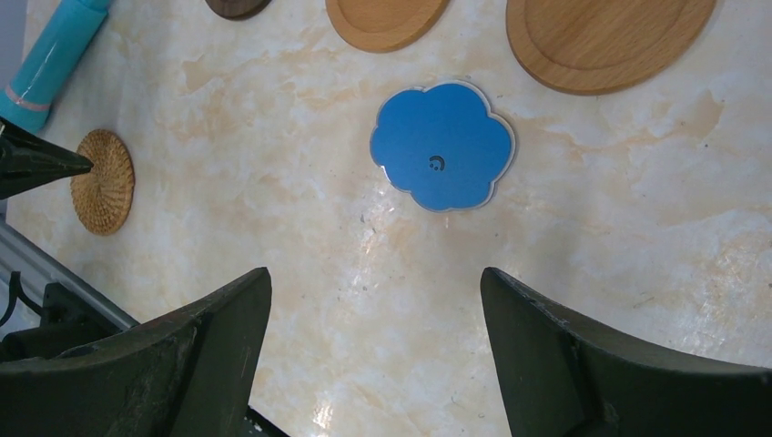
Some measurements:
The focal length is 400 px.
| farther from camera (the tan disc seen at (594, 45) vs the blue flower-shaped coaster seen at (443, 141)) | blue flower-shaped coaster |
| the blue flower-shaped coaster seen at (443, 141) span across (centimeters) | 7.2 |
